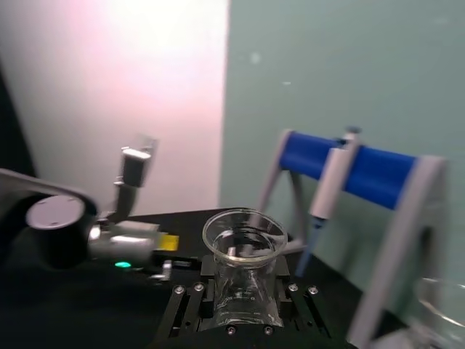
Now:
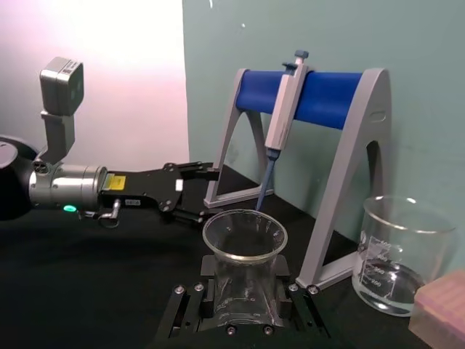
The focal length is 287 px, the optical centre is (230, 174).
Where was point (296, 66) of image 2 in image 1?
[349, 141]
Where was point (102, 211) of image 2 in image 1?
[151, 270]
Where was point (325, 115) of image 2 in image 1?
[376, 192]
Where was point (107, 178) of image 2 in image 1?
[159, 237]
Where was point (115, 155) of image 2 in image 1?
[151, 193]
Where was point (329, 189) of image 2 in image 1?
[380, 269]
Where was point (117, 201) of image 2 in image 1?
[169, 262]
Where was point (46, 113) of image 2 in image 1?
[123, 183]
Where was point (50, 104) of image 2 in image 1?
[127, 176]
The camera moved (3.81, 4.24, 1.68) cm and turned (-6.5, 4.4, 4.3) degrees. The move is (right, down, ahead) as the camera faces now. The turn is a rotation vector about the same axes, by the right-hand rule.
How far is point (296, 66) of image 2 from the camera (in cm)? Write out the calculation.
In image 1: (349, 141)
Lens distortion: small
Without the rotation = (349, 141) rotated by (6.5, -4.4, -4.3) degrees = (322, 101)
Parallax in y = 101 - 66 = 35 px
Pixels from centre = 101 - 174 = -73 px
Depth = (focal length * move down - pixels from centre * move ahead) / parallax = (287 * 4.24 - (-73) * 1.68) / 35 = (1216.88 - (-122.64)) / 35 = 1339.52 / 35 = 38.3 cm
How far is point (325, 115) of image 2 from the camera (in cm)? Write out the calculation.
In image 1: (376, 192)
Lens distortion: small
Without the rotation = (376, 192) rotated by (6.5, -4.4, -4.3) degrees = (349, 150)
Parallax in y = 150 - 115 = 35 px
Pixels from centre = 150 - 174 = -24 px
Depth = (focal length * move down - pixels from centre * move ahead) / parallax = (287 * 4.24 - (-24) * 1.68) / 35 = (1216.88 - (-40.32)) / 35 = 1257.2 / 35 = 35.9 cm
